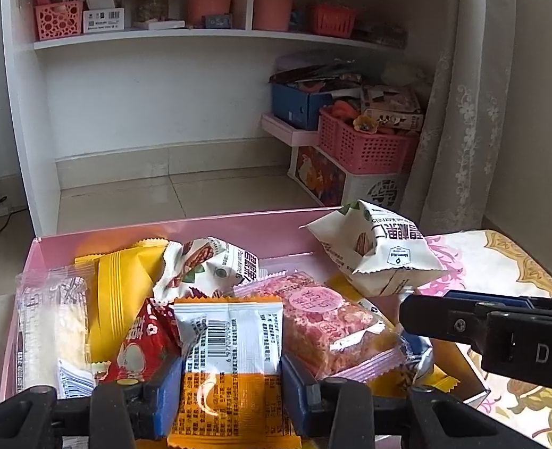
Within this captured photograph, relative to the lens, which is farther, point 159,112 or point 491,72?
point 159,112

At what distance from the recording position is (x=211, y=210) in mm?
1013

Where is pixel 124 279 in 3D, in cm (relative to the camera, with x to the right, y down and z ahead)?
(-9.1, 3.2, 22.5)

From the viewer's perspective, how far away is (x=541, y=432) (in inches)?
8.18

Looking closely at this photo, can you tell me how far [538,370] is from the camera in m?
0.093

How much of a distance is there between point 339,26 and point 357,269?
0.898 meters

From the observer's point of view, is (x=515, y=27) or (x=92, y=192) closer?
(x=515, y=27)

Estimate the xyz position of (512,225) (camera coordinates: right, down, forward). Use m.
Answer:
(0.593, -0.015, 0.867)

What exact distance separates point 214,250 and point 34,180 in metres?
0.574

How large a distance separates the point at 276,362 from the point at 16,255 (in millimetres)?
838

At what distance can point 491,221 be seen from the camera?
935 mm

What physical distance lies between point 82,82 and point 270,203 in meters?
0.605

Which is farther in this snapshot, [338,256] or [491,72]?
[491,72]

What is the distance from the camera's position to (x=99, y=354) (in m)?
0.189

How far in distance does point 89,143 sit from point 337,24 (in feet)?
2.424

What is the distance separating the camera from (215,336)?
0.150m

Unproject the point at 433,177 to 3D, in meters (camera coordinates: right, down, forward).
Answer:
(0.350, -0.109, 0.830)

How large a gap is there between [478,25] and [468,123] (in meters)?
0.211

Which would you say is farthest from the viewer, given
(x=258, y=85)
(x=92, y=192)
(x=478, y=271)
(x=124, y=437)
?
(x=258, y=85)

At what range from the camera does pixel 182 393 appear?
13.4 cm

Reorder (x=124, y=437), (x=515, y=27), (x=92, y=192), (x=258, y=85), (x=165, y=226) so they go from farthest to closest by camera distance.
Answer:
1. (x=258, y=85)
2. (x=92, y=192)
3. (x=515, y=27)
4. (x=165, y=226)
5. (x=124, y=437)

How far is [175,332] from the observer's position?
0.554 ft

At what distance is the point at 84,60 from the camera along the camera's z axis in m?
0.871
